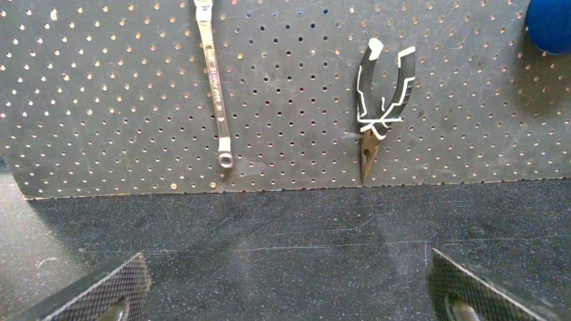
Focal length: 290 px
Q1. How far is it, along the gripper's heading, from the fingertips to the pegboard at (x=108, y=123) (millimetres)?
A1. 240 mm

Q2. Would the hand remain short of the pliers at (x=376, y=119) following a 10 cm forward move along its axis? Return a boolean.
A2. true

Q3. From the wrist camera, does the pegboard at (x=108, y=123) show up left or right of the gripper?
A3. left

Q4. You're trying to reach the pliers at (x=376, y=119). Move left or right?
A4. right

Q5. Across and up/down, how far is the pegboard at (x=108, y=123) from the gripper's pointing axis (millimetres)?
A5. left: 219 mm, down: 38 mm

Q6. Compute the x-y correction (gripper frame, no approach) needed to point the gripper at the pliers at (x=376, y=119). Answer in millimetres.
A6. right: 86 mm, down: 22 mm

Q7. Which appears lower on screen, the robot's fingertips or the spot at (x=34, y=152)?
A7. the robot's fingertips

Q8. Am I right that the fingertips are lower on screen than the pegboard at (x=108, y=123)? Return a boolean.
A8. true

